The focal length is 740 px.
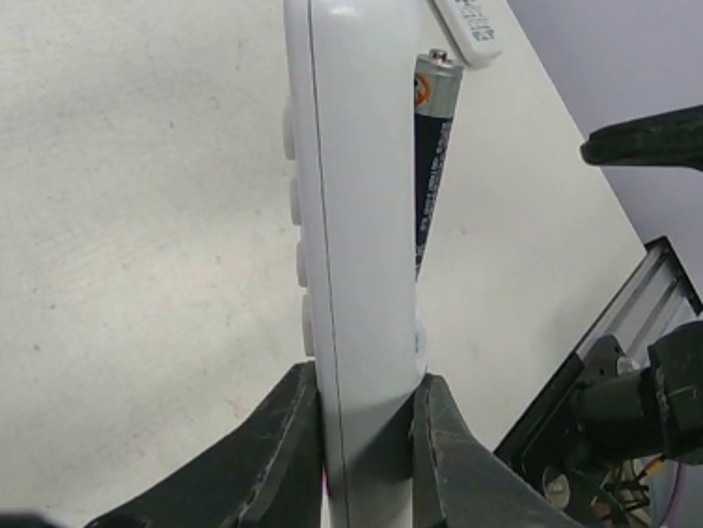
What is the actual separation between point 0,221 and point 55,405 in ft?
0.269

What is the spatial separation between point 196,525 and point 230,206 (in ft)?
1.111

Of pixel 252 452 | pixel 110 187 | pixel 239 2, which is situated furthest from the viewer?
pixel 239 2

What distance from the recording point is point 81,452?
0.994ft

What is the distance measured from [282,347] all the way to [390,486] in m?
0.308

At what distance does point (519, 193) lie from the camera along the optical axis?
2.003 feet

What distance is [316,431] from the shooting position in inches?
4.16

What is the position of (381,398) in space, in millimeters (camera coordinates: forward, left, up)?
(123, -5, -23)

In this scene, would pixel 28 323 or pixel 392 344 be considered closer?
pixel 392 344

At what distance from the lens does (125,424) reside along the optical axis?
1.049 feet

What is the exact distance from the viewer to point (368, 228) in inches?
4.35

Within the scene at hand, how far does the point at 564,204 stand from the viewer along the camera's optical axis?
0.657 m

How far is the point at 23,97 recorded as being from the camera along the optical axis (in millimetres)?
347

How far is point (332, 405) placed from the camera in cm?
12.3

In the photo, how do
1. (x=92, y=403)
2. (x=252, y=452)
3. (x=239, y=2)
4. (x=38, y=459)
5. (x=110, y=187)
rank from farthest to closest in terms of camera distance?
(x=239, y=2), (x=110, y=187), (x=92, y=403), (x=38, y=459), (x=252, y=452)

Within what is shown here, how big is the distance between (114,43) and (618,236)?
0.505 metres

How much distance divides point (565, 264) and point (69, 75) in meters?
0.418

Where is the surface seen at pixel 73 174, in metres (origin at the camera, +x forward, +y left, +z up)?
(0.349, 0.128, 0.041)

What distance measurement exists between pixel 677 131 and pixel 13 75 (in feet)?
1.040

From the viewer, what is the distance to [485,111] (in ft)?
2.047

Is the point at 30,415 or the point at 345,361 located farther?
the point at 30,415

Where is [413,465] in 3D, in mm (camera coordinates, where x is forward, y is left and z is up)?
(93, -8, -26)
